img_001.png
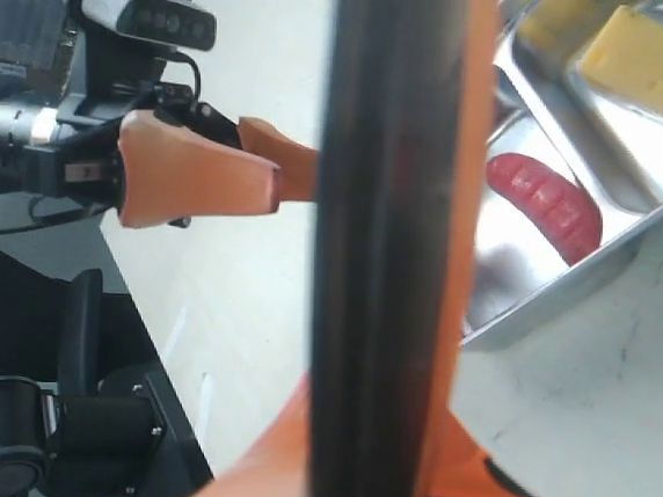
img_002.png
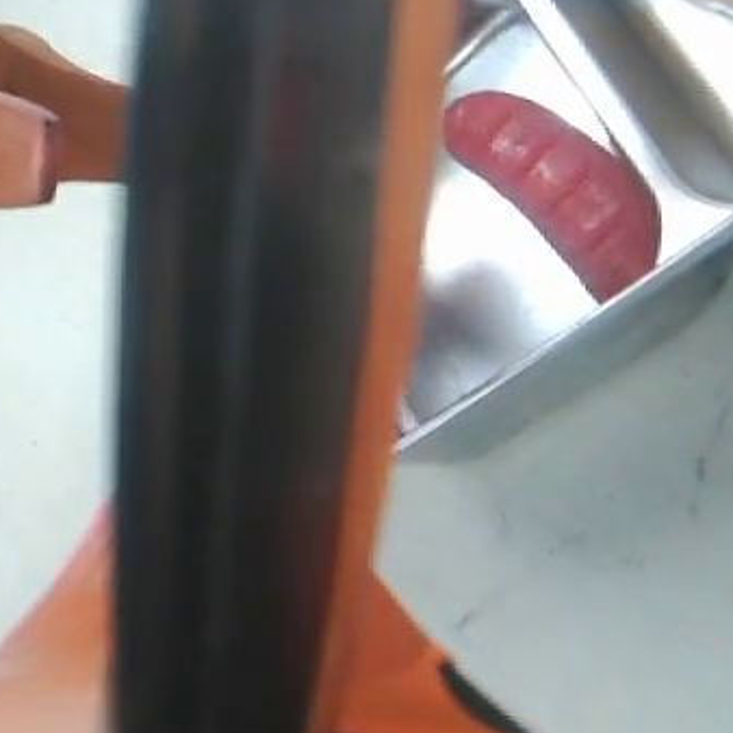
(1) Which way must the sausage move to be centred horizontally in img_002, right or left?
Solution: left
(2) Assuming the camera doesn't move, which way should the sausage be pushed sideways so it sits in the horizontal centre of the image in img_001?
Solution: left
